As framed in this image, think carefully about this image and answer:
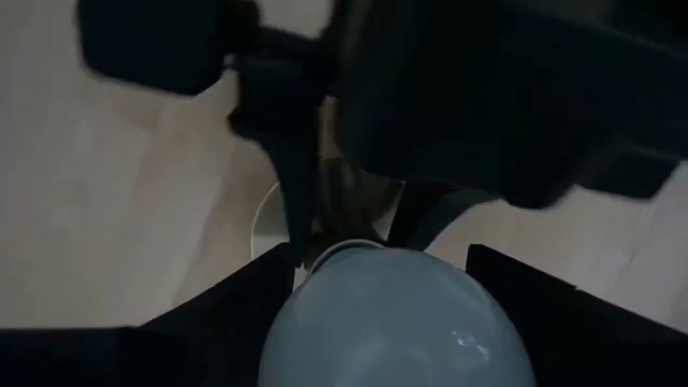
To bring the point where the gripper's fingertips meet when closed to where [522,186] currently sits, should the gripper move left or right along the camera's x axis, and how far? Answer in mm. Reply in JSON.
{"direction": "right", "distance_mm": 18}

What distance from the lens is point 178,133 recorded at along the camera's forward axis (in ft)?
0.606

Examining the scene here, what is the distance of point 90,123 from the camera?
7.09 inches

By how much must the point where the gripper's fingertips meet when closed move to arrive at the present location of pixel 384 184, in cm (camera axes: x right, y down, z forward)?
(1.0, -2.5, 8.4)

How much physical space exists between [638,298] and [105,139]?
32.4 cm

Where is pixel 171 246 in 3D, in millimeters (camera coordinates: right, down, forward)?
(-97, 28, 193)

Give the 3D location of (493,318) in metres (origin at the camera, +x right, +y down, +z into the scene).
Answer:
(0.030, 0.025, 0.070)

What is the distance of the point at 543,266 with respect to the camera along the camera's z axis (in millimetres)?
210

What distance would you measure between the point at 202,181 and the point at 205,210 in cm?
1.6

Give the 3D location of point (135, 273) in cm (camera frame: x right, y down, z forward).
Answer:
(-11.7, 4.3, 19.3)

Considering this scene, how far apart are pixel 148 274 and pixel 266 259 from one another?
137 millimetres

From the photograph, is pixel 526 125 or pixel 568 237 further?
pixel 568 237

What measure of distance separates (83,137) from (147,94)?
0.041 meters

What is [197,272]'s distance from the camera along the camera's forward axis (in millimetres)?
196

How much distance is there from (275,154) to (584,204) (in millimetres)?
190

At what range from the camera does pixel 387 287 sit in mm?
70

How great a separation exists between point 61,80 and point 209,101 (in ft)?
0.241

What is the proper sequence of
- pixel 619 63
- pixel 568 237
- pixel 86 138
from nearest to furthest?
1. pixel 619 63
2. pixel 86 138
3. pixel 568 237

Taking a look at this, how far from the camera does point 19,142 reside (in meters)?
0.179

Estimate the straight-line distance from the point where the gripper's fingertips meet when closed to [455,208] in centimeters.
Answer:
3.7

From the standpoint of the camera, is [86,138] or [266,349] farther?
[86,138]

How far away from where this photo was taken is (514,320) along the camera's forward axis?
0.079 metres

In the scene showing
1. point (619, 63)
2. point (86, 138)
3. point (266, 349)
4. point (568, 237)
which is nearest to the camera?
point (619, 63)

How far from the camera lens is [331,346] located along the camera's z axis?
0.065 m

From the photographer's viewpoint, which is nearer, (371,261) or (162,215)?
(371,261)

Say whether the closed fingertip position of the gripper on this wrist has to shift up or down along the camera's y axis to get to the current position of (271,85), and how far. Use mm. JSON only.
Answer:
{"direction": "up", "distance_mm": 50}

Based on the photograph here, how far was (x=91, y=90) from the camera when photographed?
7.01 inches
